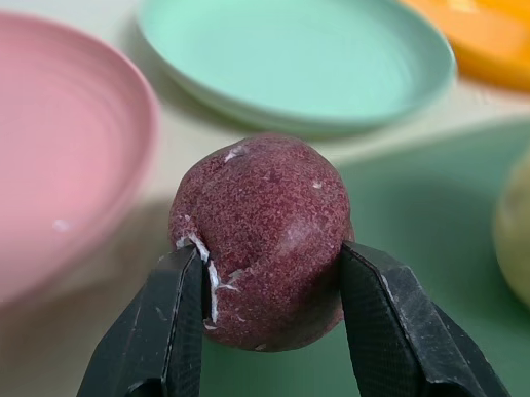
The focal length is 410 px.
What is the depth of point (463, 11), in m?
0.35
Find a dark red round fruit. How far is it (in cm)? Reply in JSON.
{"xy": [261, 204], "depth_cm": 10.2}
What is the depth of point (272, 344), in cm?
10.4
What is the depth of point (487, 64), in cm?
27.1
